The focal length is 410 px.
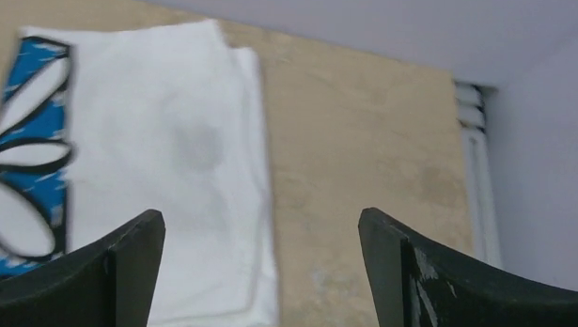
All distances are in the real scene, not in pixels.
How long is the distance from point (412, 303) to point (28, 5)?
17.21 inches

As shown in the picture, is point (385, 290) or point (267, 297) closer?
point (385, 290)

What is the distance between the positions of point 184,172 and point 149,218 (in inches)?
8.27

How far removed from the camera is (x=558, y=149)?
410mm

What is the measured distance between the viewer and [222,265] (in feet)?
1.035

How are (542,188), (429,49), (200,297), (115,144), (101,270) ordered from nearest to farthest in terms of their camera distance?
(101,270)
(200,297)
(115,144)
(542,188)
(429,49)

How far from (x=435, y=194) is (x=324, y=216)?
12.2 cm

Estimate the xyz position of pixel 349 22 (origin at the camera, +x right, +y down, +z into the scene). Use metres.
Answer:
(0.063, -0.149, 0.427)

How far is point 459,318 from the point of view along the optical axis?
0.076 m

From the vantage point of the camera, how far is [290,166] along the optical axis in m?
0.384

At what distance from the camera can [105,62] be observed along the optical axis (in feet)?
1.160

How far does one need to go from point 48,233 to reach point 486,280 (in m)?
0.297

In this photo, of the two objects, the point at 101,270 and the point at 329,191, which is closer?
the point at 101,270

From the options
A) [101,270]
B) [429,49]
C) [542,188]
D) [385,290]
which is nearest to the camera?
[101,270]

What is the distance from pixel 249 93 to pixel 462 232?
246 mm

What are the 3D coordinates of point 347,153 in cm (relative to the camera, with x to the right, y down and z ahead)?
(5.7, -1.0, 40.6)

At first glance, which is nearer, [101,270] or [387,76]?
[101,270]

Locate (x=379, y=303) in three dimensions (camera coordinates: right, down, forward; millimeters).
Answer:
(28, 43, 129)

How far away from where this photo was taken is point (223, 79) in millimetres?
376

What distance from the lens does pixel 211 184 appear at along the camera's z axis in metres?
0.338

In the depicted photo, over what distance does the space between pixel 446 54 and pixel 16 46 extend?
43.1cm

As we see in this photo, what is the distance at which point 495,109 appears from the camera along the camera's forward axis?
50.6 centimetres

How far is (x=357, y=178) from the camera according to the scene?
0.398 metres
